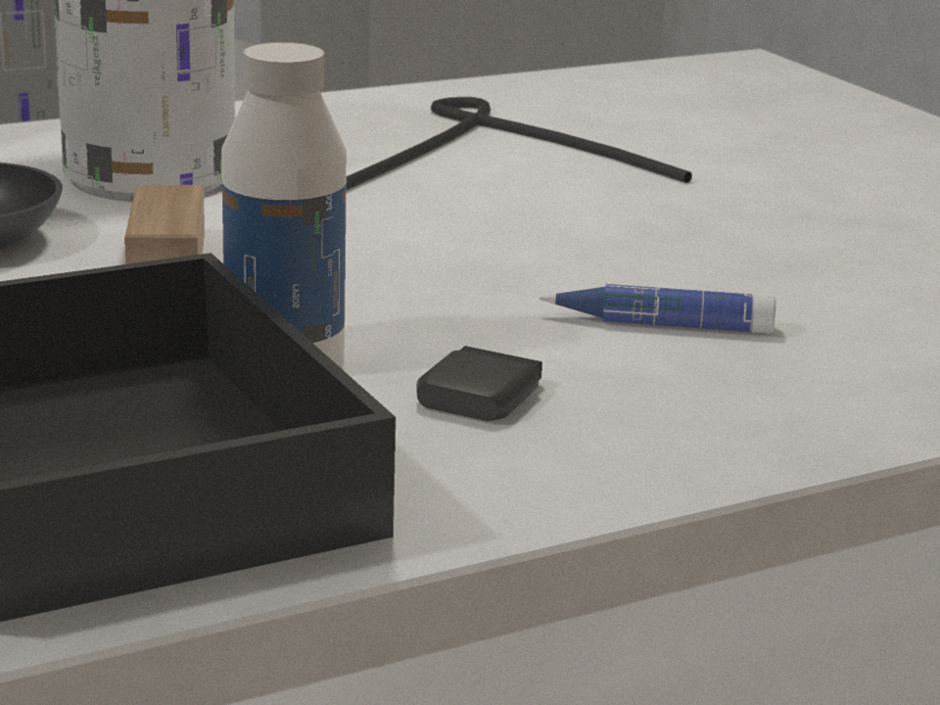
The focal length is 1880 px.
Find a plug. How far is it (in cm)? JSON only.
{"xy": [479, 383], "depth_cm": 71.3}
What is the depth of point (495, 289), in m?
0.840
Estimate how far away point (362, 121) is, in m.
1.082
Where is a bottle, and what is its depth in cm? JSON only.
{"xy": [288, 193], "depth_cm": 70.9}
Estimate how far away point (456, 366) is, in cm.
72.7
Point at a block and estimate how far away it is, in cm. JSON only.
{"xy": [164, 222], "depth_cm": 82.9}
